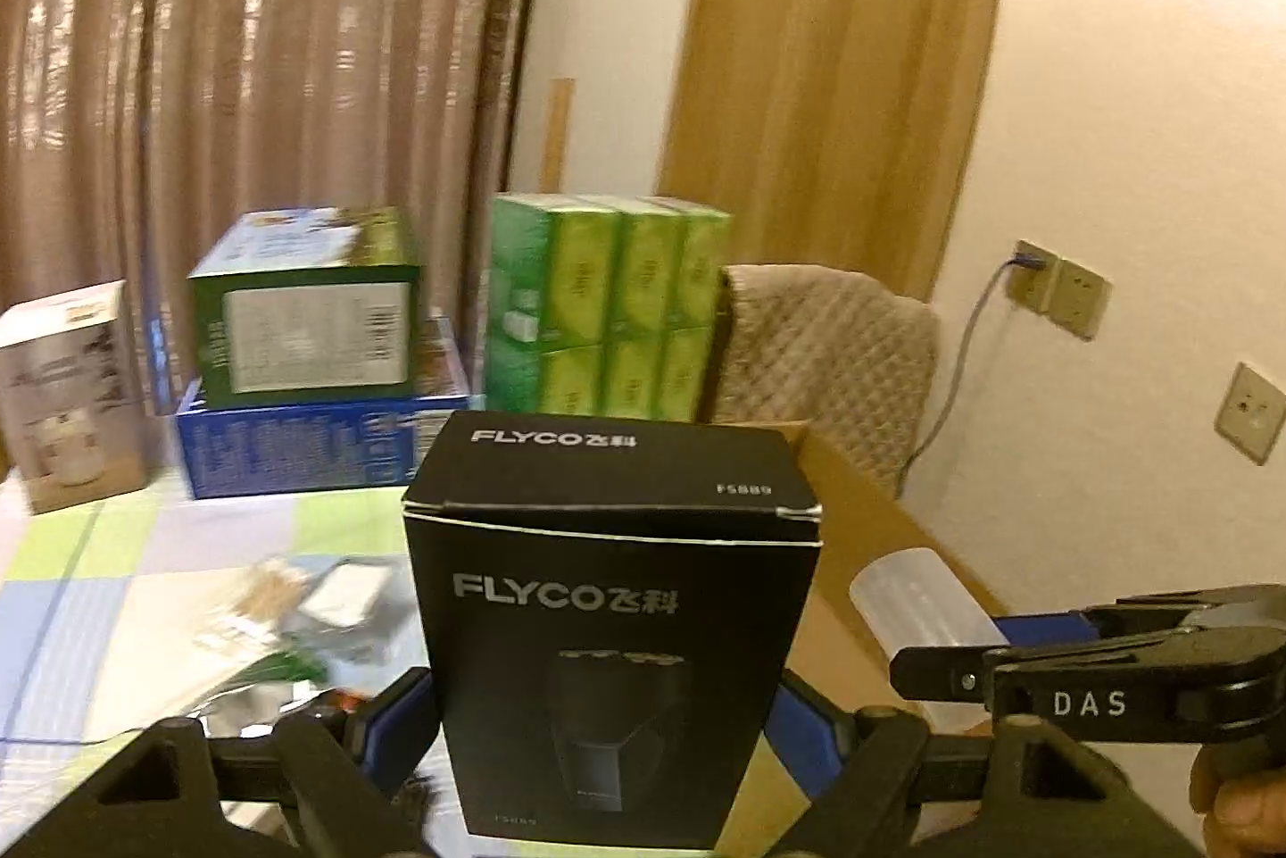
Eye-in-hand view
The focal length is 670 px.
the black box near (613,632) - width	6 cm
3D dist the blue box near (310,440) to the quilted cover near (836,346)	69 cm
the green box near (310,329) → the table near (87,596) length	30 cm
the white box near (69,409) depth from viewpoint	46 cm
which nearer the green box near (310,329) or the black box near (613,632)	the black box
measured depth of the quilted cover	87 cm
